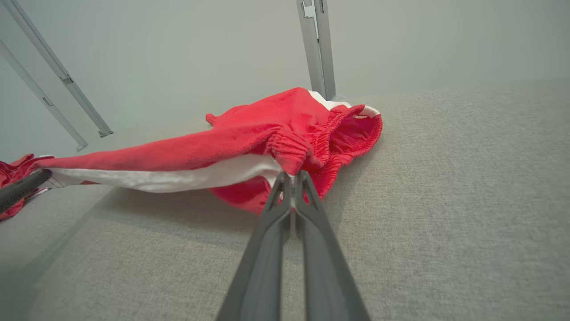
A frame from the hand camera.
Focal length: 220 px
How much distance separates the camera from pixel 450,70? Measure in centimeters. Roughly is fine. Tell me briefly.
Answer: Around 55 centimetres.
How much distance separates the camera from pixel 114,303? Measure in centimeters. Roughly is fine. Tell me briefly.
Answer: Around 17 centimetres.
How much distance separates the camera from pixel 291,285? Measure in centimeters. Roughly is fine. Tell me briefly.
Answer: Around 15 centimetres.
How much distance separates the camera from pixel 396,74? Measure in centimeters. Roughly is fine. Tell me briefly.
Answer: Around 59 centimetres.
